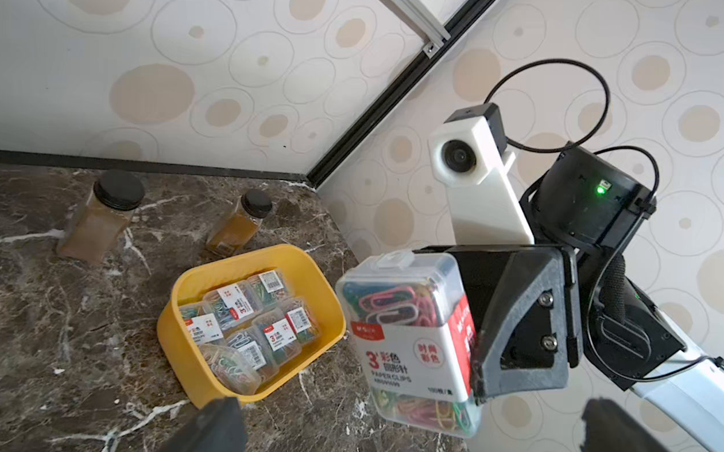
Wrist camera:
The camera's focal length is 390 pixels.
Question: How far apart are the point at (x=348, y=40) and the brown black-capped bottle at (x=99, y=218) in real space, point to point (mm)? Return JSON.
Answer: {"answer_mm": 456}

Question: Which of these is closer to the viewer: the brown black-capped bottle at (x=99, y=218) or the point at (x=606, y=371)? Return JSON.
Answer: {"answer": "point at (x=606, y=371)"}

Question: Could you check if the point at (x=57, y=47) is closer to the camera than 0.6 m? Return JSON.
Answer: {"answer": true}

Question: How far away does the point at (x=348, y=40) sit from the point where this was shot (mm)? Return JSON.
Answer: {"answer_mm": 677}

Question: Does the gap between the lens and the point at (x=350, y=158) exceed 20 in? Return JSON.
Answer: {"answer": true}

